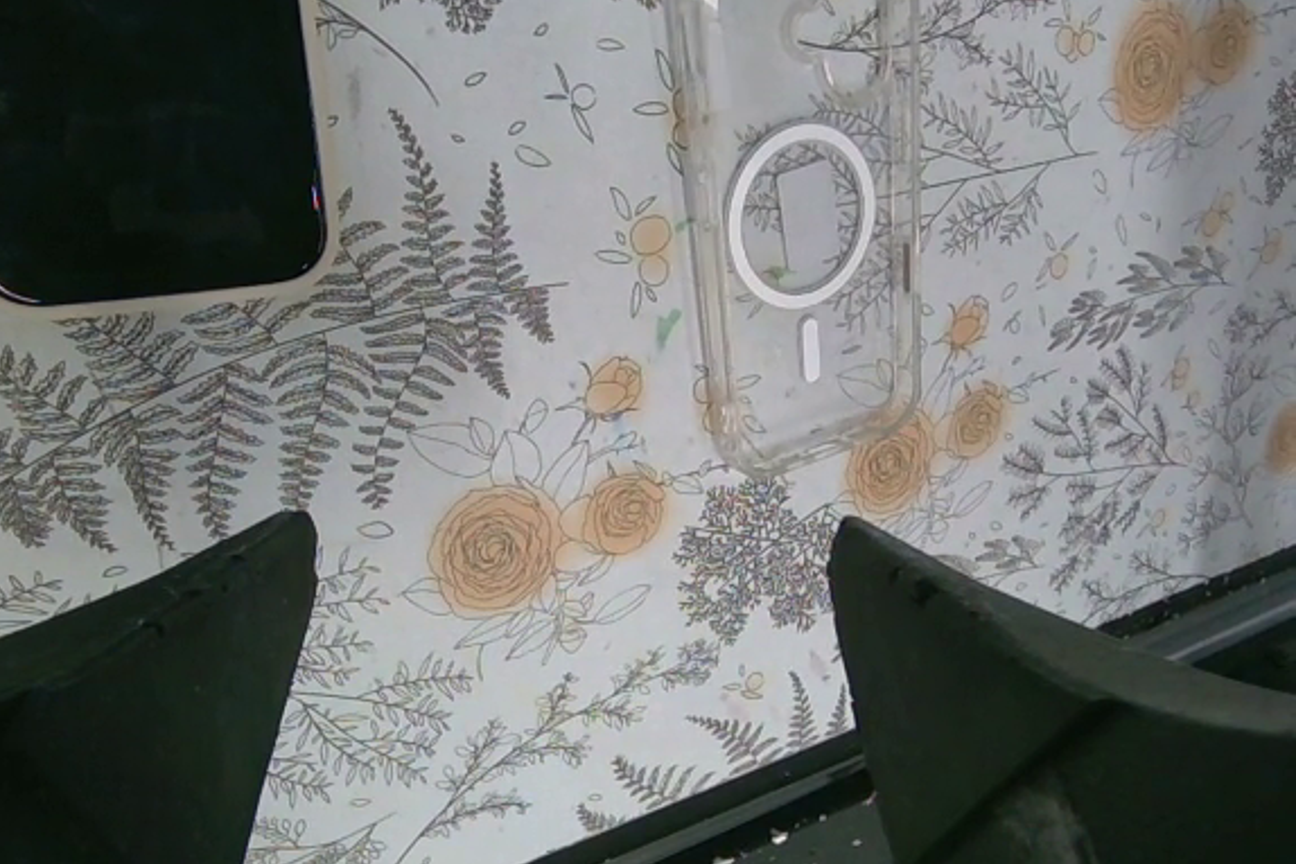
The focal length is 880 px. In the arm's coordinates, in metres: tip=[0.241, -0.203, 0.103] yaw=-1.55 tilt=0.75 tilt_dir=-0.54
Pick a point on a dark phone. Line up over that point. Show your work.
Dark phone: pixel (104, 16)
Spot straight below the gripper: (413, 413)
Error right in the image ≈ -0.062 m
Error up in the image ≈ 0.089 m
Image right, in the arm's axes = (cos(yaw), sin(yaw)) = (cos(-1.55), sin(-1.55)) = (0.021, -1.000)
Image up, in the arm's axes = (-sin(yaw), cos(yaw)) = (1.000, 0.021)
Move = error right × image right + error up × image up = -0.062 × (0.021, -1.000) + 0.089 × (1.000, 0.021) = (0.088, 0.064) m
Target = tip + move = (0.241, -0.203) + (0.088, 0.064) = (0.329, -0.139) m
Distance to move = √(0.088² + 0.064²) = 0.109 m
Lined up to begin with (within 0.02 m)? 0.109 ≥ 0.02, so no
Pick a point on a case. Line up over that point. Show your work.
Case: pixel (795, 23)
Spot straight below the gripper: (413, 413)
Error right in the image ≈ 0.113 m
Error up in the image ≈ 0.105 m
Image right, in the arm's axes = (cos(yaw), sin(yaw)) = (cos(-1.55), sin(-1.55)) = (0.021, -1.000)
Image up, in the arm's axes = (-sin(yaw), cos(yaw)) = (1.000, 0.021)
Move = error right × image right + error up × image up = 0.113 × (0.021, -1.000) + 0.105 × (1.000, 0.021) = (0.107, -0.111) m
Target = tip + move = (0.241, -0.203) + (0.107, -0.111) = (0.348, -0.314) m
Distance to move = √(0.107² + (-0.111)²) = 0.154 m
Lined up to begin with (within 0.02 m)? 0.154 ≥ 0.02, so no
